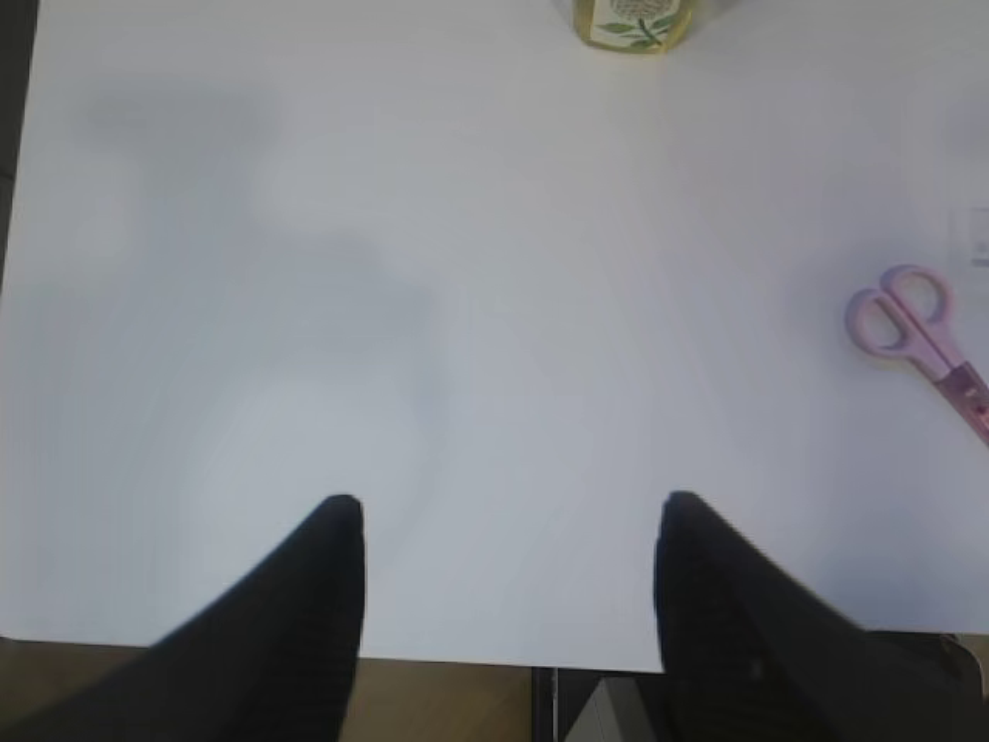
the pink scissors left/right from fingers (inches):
8.2 right
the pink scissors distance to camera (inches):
14.9
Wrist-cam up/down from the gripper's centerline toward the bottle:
up
